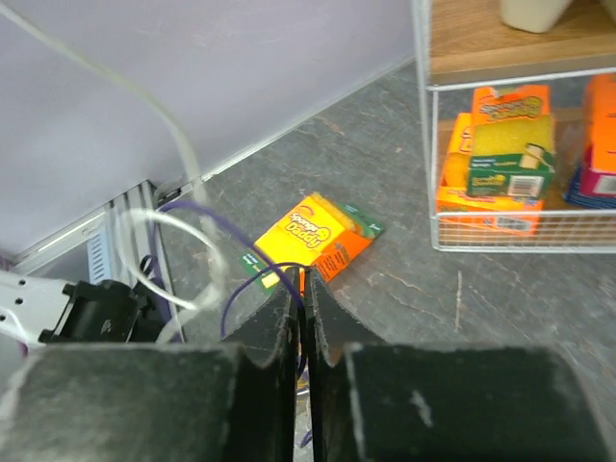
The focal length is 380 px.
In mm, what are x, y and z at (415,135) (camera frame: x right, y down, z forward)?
(156, -138, 537)

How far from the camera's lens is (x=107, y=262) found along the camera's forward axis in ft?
1.959

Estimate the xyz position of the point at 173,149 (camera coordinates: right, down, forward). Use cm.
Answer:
(-22.8, -14.1, 64.7)

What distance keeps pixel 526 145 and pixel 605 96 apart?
3.15 inches

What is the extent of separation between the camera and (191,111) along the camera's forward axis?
1.994 ft

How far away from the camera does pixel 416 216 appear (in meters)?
0.471

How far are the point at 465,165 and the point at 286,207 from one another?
0.244 m

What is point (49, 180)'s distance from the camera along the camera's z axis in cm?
59.5

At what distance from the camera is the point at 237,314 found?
47.9cm

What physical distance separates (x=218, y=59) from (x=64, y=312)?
16.09 inches

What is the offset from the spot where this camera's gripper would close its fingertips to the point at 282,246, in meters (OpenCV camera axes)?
(-0.025, -0.001, 0.278)

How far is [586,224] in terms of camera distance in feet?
1.254

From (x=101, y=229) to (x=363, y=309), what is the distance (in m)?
0.474

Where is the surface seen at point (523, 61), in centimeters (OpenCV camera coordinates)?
(12.8, -10.0, 21.9)

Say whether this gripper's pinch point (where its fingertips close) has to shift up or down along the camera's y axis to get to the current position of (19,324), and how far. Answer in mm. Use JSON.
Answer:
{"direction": "down", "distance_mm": 67}

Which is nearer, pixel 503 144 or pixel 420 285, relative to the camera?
pixel 503 144

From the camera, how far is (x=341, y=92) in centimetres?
63.4

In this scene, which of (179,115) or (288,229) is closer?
(288,229)

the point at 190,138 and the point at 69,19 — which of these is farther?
the point at 190,138

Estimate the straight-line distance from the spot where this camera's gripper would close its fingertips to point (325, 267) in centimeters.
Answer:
28.4

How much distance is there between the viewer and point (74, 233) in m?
0.657

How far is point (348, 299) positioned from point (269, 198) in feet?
0.666

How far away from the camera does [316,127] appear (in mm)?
608

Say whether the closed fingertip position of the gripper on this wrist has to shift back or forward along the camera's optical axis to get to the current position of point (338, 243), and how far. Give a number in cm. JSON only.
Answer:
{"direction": "forward", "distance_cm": 27.0}

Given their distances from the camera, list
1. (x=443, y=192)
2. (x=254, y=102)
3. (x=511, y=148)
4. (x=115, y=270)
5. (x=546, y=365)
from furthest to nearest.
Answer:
(x=254, y=102) → (x=115, y=270) → (x=443, y=192) → (x=511, y=148) → (x=546, y=365)

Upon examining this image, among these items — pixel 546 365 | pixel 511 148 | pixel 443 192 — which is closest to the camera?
pixel 546 365

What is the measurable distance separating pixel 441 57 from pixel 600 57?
3.32 inches
